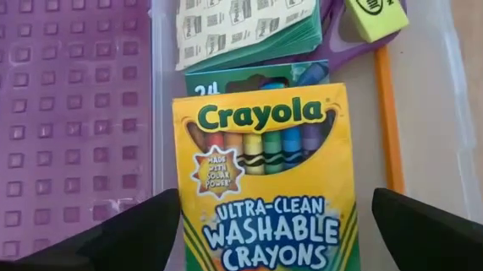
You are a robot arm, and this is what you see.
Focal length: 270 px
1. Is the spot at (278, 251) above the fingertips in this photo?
no
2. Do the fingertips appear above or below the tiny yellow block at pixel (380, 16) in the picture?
below
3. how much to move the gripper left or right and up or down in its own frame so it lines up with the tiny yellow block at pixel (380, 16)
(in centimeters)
4.7 right, 7.3 up
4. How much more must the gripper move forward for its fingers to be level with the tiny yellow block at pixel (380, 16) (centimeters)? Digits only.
4.1
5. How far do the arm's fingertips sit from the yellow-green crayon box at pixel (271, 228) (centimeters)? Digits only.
1.1
